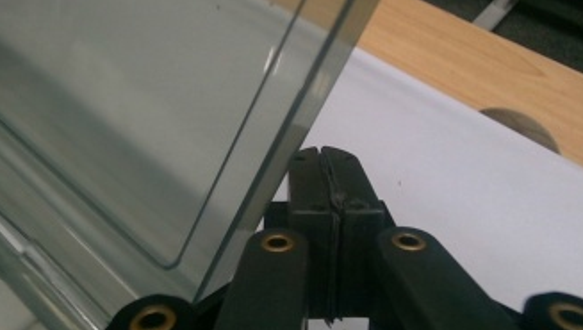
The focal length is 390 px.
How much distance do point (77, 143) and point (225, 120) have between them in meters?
0.065

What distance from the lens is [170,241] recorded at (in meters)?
0.146

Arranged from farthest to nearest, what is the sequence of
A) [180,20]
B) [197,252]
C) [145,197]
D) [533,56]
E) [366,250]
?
[533,56], [180,20], [145,197], [197,252], [366,250]

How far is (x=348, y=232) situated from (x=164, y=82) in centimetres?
14.3

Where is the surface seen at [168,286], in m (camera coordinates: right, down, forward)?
(-0.039, 0.039, 0.124)

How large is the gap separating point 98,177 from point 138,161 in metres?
0.017

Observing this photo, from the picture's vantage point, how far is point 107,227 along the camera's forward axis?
147 millimetres

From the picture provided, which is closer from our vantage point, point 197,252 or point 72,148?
point 197,252

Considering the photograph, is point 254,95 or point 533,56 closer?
point 254,95

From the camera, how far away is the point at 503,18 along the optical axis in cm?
138.3

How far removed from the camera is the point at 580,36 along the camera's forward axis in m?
1.363

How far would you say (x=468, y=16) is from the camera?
1367 mm

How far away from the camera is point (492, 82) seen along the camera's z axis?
0.768ft

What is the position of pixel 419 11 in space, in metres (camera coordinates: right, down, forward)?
(0.089, -0.107, 0.269)

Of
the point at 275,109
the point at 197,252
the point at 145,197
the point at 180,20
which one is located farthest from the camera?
the point at 180,20

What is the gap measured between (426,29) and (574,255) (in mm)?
165

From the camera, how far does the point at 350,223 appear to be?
7.9 centimetres

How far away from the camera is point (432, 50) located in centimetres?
24.7

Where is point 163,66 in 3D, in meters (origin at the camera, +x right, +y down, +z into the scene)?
(-0.065, -0.050, 0.195)

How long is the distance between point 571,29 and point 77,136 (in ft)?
5.578

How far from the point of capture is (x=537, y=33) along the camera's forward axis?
1.352 meters

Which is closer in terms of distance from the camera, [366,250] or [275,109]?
[366,250]

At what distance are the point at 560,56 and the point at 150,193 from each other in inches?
60.38
